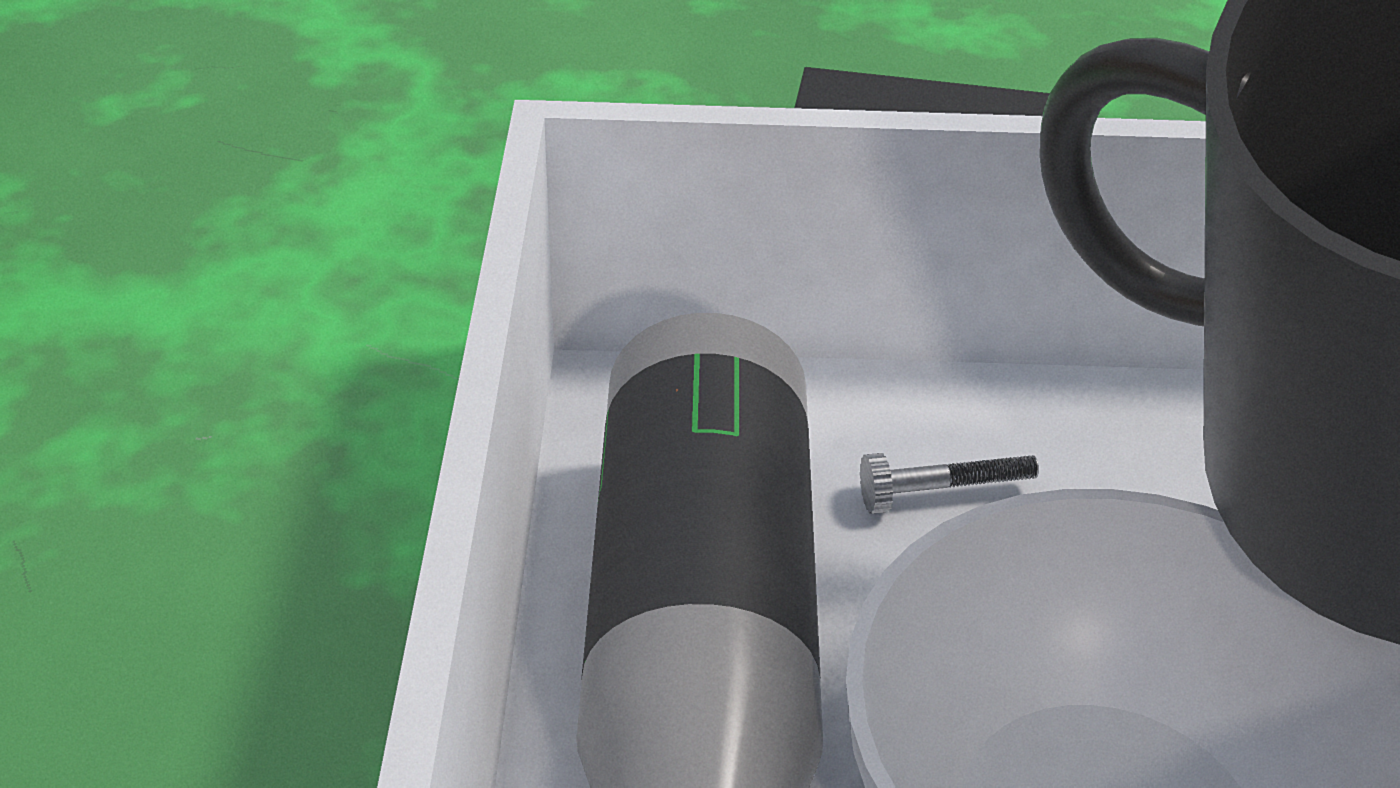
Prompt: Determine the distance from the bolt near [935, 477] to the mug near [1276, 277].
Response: Approximately 15.0 cm.

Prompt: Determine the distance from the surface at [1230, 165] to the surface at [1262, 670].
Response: Approximately 13.2 cm.

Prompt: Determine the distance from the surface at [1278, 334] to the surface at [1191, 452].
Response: Approximately 15.9 cm.

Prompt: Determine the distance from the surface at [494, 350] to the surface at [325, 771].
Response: Approximately 9.5 cm.

